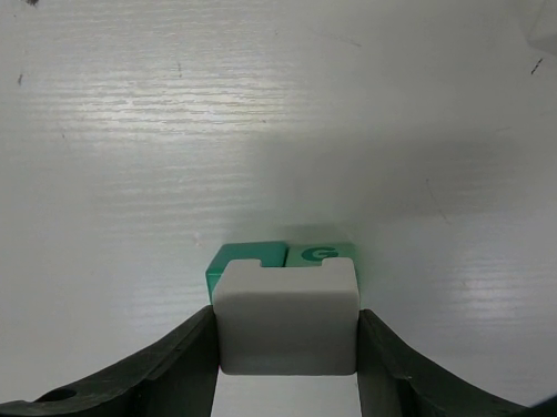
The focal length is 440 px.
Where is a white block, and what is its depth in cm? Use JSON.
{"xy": [286, 321], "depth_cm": 13.4}
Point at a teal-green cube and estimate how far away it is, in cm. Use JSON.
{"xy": [301, 255], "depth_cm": 18.4}
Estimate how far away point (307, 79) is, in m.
0.17
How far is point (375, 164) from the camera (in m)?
0.18
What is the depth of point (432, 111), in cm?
17.2
